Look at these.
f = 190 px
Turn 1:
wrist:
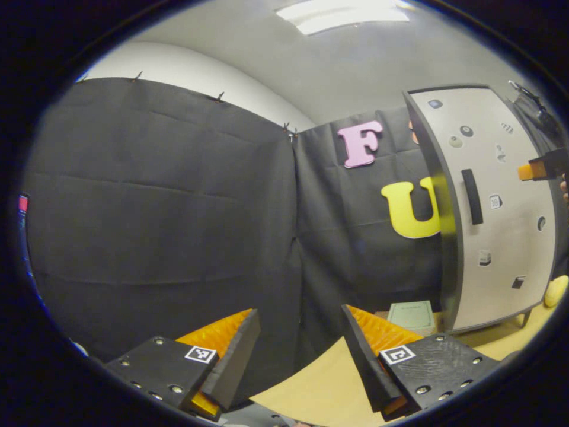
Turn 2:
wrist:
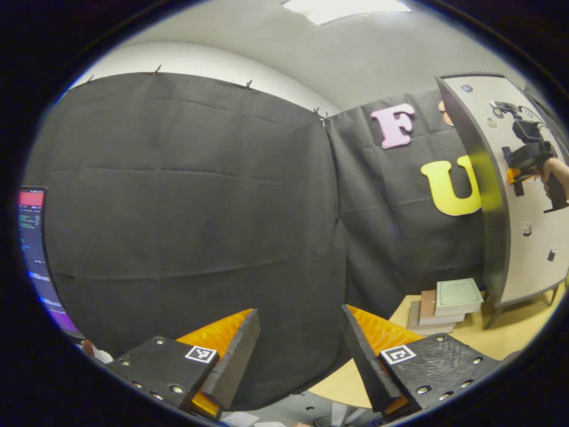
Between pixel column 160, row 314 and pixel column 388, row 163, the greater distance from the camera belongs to pixel column 388, row 163.
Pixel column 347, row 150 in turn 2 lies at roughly 1072 millimeters from the camera.
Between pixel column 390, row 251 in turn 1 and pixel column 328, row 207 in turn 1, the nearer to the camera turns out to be pixel column 390, row 251 in turn 1.
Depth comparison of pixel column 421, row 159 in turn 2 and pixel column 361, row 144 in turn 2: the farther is pixel column 361, row 144 in turn 2.
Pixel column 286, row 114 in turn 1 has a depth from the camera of 1948 millimeters.
